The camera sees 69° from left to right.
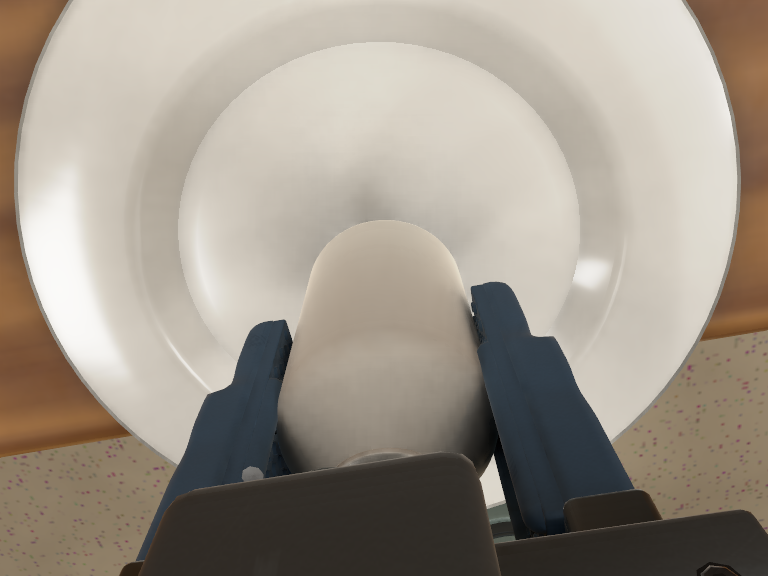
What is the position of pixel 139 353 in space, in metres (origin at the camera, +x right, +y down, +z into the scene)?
(-0.099, 0.026, 0.227)

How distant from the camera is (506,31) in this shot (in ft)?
0.585

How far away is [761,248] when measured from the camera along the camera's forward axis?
228mm

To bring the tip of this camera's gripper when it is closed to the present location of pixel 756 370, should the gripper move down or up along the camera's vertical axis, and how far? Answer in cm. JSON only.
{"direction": "down", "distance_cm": 17.2}

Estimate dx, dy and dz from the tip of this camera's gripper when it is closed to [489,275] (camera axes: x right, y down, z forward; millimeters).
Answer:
(42, -21, 69)

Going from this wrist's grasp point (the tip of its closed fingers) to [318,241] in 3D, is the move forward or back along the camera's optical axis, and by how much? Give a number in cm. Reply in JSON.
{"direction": "forward", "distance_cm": 6.2}

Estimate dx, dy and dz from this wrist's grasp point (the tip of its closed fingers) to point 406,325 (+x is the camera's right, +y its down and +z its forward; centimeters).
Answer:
(0.4, -0.8, -4.1)

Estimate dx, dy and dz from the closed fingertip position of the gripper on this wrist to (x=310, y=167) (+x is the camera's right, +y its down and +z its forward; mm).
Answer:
(-28, -60, 49)

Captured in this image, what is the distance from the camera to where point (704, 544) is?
6.4 centimetres

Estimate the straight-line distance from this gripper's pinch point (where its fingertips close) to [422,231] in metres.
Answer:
0.038

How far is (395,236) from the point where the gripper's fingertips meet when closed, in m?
0.031

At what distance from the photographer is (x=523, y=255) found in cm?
22.3

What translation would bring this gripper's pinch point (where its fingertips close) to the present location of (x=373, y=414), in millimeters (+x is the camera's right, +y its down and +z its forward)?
(-3, 8, -52)

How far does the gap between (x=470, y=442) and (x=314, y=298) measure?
0.056 m

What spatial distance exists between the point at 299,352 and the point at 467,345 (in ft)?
0.121

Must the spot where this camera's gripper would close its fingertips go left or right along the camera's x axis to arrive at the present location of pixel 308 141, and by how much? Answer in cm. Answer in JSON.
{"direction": "left", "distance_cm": 2.8}

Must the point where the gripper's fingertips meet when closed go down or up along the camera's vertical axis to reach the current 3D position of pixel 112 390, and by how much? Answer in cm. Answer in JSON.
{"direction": "down", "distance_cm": 2.7}

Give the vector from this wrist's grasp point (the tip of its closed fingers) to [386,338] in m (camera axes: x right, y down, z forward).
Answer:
(0.000, -0.006, -0.045)

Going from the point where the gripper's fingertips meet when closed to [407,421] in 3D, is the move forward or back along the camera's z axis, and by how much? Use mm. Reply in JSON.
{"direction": "back", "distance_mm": 53}

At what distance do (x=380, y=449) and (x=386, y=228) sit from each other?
8.1 centimetres
